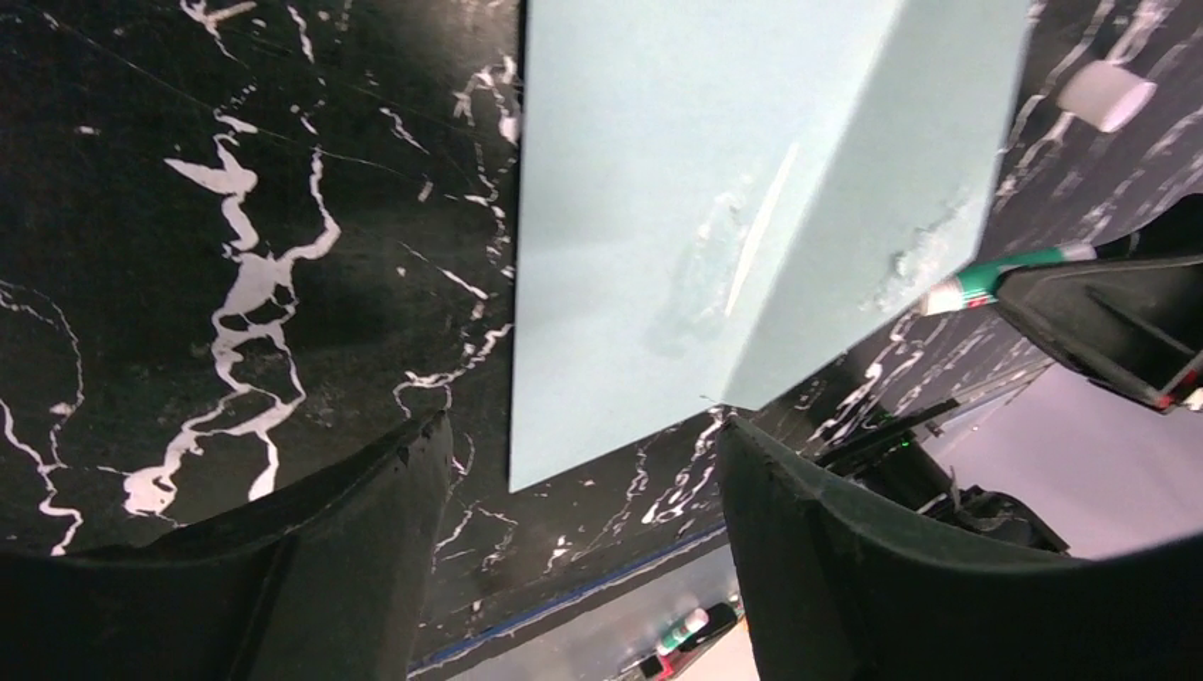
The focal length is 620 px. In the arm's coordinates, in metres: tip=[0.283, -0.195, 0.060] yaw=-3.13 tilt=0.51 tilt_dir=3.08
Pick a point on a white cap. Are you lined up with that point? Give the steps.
White cap: at (1104, 95)
Spot straight below the gripper: (507, 305)
Error right in the picture ≈ 0.245 m
Error up in the picture ≈ 0.003 m
Picture right, in the arm's axes = (cos(yaw), sin(yaw)) = (cos(-3.13), sin(-3.13)) = (-1.000, -0.012)
Picture up, in the arm's axes = (-sin(yaw), cos(yaw)) = (0.012, -1.000)
Move = error right × picture right + error up × picture up = 0.245 × (-1.000, -0.012) + 0.003 × (0.012, -1.000) = (-0.245, -0.006) m
New position = tip + move = (0.283, -0.195) + (-0.245, -0.006) = (0.038, -0.201) m
Length of the move = √((-0.245)² + (-0.006)²) = 0.245 m
Lined up (within 0.02 m)? 0.245 ≥ 0.02, so no
